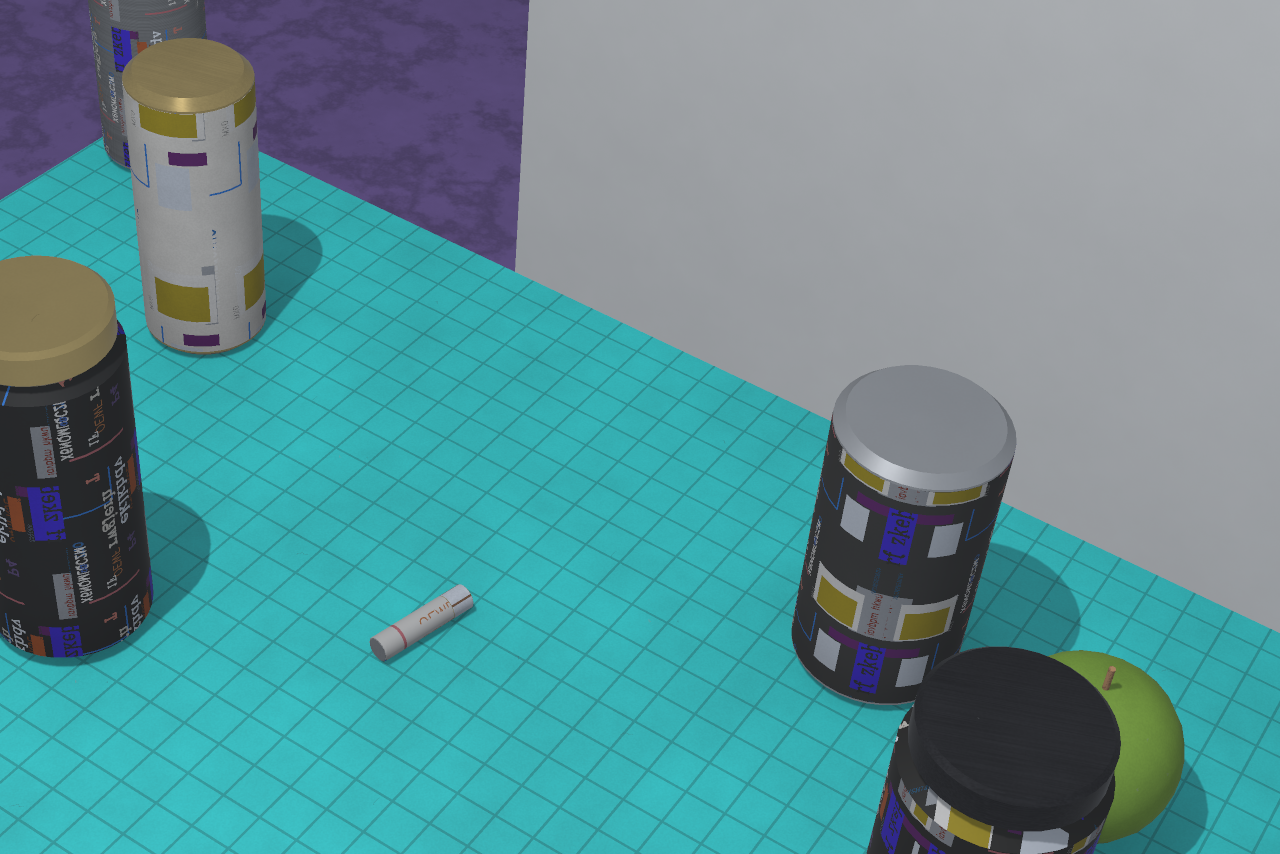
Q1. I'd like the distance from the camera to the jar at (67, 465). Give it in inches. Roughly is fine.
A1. 28

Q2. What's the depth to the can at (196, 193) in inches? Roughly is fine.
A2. 34

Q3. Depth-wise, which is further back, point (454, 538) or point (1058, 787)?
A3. point (454, 538)

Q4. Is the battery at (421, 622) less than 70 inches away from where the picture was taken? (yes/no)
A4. Yes.

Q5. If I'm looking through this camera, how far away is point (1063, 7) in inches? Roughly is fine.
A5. 45

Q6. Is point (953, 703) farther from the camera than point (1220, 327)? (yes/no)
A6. No.

